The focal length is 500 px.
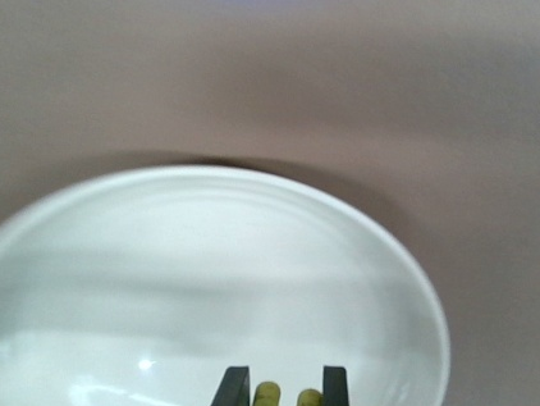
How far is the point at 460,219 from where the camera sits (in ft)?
0.653

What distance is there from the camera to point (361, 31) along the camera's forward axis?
171 millimetres

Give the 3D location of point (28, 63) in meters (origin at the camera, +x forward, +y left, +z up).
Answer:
(0.175, 0.080, 0.046)

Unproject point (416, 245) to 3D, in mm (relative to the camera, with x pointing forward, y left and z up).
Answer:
(203, -62, -18)

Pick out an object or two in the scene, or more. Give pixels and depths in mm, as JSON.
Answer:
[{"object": "beige plate", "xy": [165, 279], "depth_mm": 201}]

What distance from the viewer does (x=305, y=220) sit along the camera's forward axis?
0.188 meters

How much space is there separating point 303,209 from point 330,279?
0.037m

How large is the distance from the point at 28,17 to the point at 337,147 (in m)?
0.111

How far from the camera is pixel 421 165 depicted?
19.0 centimetres

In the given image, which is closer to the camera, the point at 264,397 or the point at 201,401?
the point at 264,397

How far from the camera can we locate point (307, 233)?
0.192 m

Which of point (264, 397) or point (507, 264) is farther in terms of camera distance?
point (507, 264)

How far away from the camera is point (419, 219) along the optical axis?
0.652 ft

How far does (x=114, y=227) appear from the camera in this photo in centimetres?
18.8

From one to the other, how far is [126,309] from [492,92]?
0.167 metres

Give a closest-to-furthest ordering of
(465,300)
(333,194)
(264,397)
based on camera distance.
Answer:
1. (264,397)
2. (333,194)
3. (465,300)

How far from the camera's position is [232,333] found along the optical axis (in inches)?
8.38

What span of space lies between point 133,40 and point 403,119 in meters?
0.099
